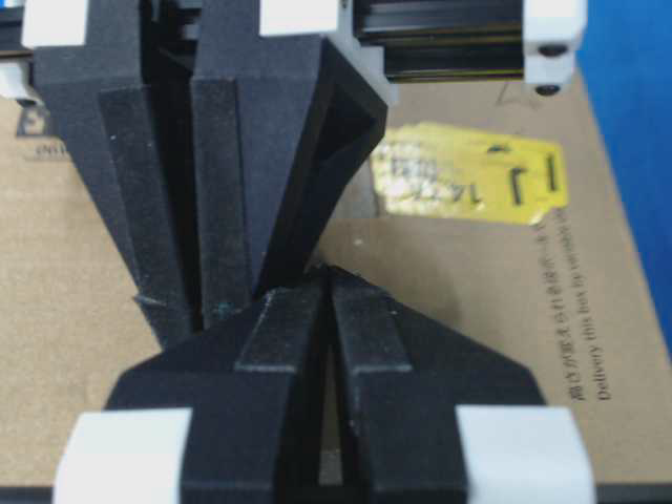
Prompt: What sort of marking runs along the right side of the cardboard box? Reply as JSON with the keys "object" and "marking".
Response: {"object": "cardboard box", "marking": "printed Japanese and English text"}

Prompt: Can you tell how far the yellow sticker located at 468,180 is from the camera? No need to be exact.
Response: ~20 centimeters

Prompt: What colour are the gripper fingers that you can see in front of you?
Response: Mostly black

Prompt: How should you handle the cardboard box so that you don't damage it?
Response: Grip it gently and avoid pressing your fingertips hard into the cardboard, so that it doesn't dent or tear.

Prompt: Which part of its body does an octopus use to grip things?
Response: An octopus grips things with the suckers on its arms.

Prompt: Compute the norm of the vector from pixel 571,477 to pixel 462,292. No need to be exact.
Response: ~12 centimeters

Prompt: Which is closer to the camera if you compare pixel 650,160 and pixel 39,219?
Response: Pixel 39,219

Prompt: Distance between pixel 39,219 and the yellow sticker located at 468,180 please
No need to be exact.
Response: ~12 centimeters

